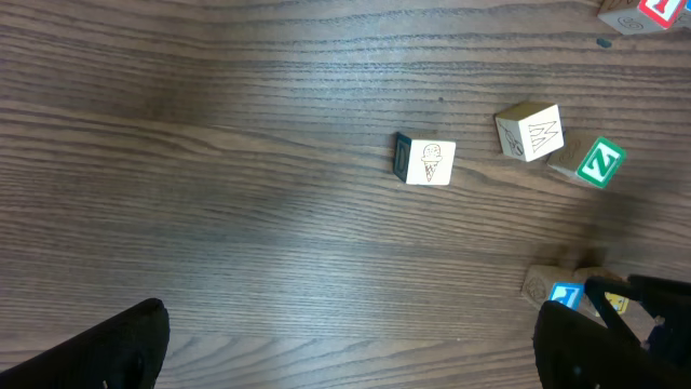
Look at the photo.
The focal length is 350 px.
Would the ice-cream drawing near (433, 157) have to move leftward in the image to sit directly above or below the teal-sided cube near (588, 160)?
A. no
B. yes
A

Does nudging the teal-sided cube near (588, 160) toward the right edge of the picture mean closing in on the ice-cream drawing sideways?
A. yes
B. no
B

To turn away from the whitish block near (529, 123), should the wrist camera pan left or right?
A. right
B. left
B

